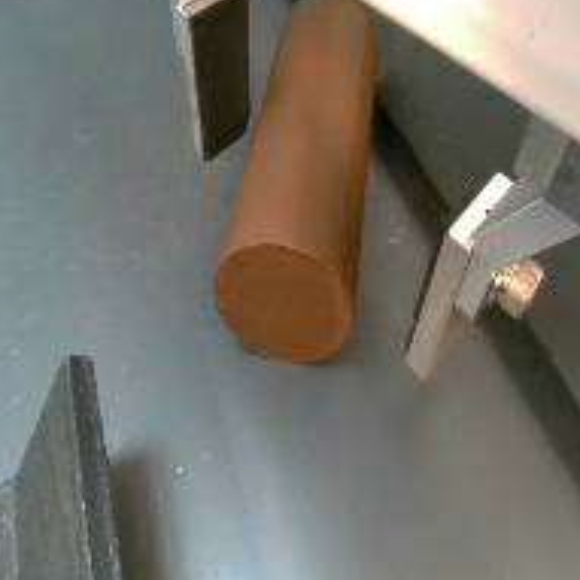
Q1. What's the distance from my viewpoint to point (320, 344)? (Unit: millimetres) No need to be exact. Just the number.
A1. 141

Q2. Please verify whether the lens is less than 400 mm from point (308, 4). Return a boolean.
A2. true

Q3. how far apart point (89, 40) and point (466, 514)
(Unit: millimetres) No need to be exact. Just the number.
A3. 238

